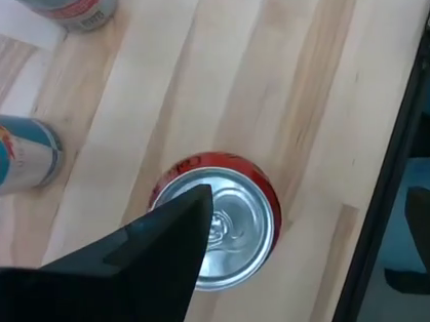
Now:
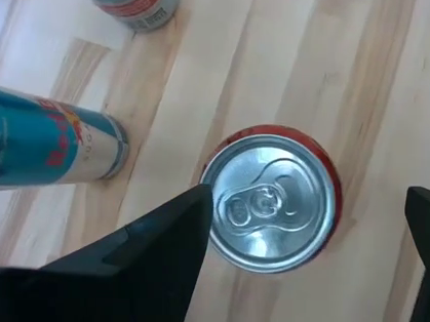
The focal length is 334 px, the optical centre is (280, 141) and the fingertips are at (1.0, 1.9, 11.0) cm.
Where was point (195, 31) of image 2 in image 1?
[135, 35]
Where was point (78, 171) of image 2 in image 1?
[9, 185]
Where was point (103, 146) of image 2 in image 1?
[36, 157]
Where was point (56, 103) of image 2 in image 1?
out of view
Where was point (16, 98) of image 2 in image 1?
out of view
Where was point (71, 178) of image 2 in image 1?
[0, 193]
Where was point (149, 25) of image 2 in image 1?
[84, 26]
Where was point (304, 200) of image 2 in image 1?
[247, 224]
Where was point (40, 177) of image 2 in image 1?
out of view
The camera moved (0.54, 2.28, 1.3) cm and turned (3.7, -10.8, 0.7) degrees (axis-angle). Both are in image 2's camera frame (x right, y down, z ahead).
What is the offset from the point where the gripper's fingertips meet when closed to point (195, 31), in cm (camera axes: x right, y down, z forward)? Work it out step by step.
Same point in image 1: (135, 35)
Lens distortion: small
Corrected for the turn = (135, 35) rotated by (-3.7, 10.8, -0.7) degrees = (206, 65)
Parallax in y = 65 − 31 = 34 px
Pixels from centre = 65 − 141 = -76 px
Depth = (focal length × move down − pixels from centre × move ahead) ÷ parallax = (334 × 2.28 − (-76) × 1.3) ÷ 34 = (761.52 − (-98.8)) ÷ 34 = 860.32 ÷ 34 = 25.3 cm
Right of the camera = (x − centre x) × depth ÷ focal length = (195 − 280) × 25.3 ÷ 334 = -6.4 cm
Down from the camera = (y − centre y) × depth ÷ focal length = (31 − 141) × 25.3 ÷ 334 = -8.3 cm
From the fingertips = (right, down, depth) − fingertips = (-6.4, -8.3, 25.3) − (1.0, 1.9, 11.0) = (-7.4, -10.2, 14.3) cm
Between the fingers? no
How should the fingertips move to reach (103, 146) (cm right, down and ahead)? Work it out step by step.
Same point in image 1: (36, 157)
Lens distortion: small
Corrected for the turn = (36, 157) rotated by (-3.7, 10.8, -0.7) degrees = (121, 178)
Parallax in y = 178 − 146 = 32 px
Pixels from centre = 178 − 141 = 37 px
Depth = (focal length × move down − pixels from centre × move ahead) ÷ parallax = (334 × 2.28 − 37 × 1.3) ÷ 32 = (761.52 − 48.1) ÷ 32 = 713.42 ÷ 32 = 22.3 cm
Right of the camera = (x − centre x) × depth ÷ focal length = (103 − 280) × 22.3 ÷ 334 = -11.8 cm
Down from the camera = (y − centre y) × depth ÷ focal length = (146 − 141) × 22.3 ÷ 334 = 0.3 cm
From the fingertips = (right, down, depth) − fingertips = (-11.8, 0.3, 22.3) − (1.0, 1.9, 11.0) = (-12.8, -1.6, 11.3) cm
Between the fingers? no
